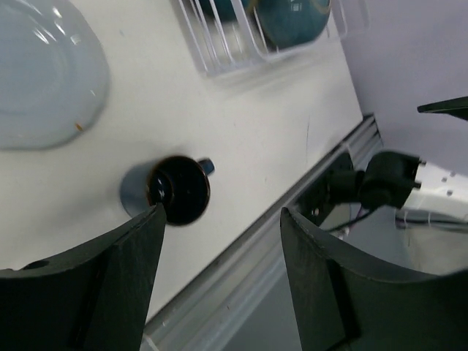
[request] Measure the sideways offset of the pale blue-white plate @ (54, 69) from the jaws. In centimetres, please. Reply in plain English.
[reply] Lining my fingers up with the pale blue-white plate @ (54, 69) takes a sideways move of 15.6 centimetres to the left.
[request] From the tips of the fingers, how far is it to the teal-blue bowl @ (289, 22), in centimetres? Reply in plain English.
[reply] From the end effector fingertips to the teal-blue bowl @ (289, 22) it is 37.5 centimetres.
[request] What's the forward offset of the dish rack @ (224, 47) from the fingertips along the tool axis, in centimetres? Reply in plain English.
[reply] To be level with the dish rack @ (224, 47), the gripper must still advance 31.7 centimetres.
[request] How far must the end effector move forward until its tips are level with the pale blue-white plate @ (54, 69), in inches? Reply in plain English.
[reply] Along the gripper's pointing direction, the pale blue-white plate @ (54, 69) lies ahead of the fingertips by 6.0 inches.
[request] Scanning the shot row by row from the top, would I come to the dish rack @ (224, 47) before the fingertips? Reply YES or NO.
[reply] YES.
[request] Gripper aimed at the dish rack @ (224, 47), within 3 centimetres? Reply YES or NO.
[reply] NO.
